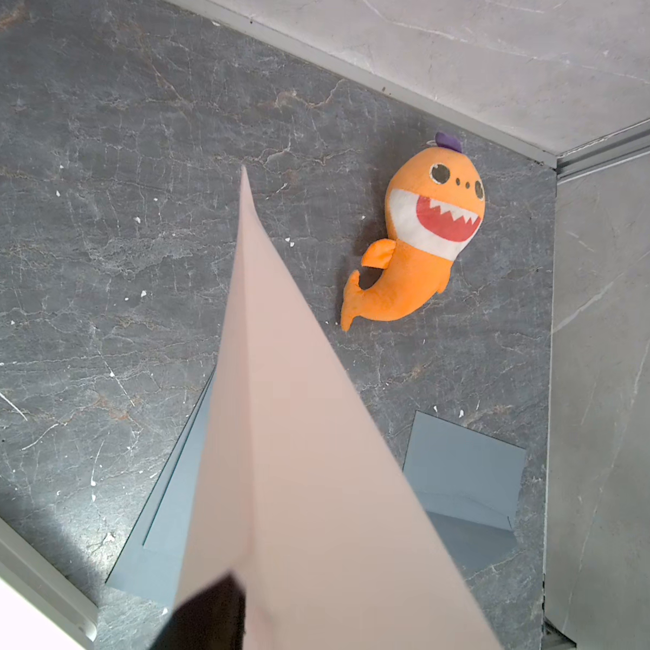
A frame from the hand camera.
How far should the end effector advance along its axis to be level with the orange plush @ [437, 195]?
Answer: Roughly 34.8 cm ahead of the tips.
State whether the orange plush @ [437, 195] appears left or right of the gripper.
Answer: Looks like right.
the paper @ [311, 522] less than 3 cm from the end effector fingertips
Answer: yes
According to the camera on the gripper, do we move up or down to point at the orange plush @ [437, 195]?
Answer: Up, in its own frame.
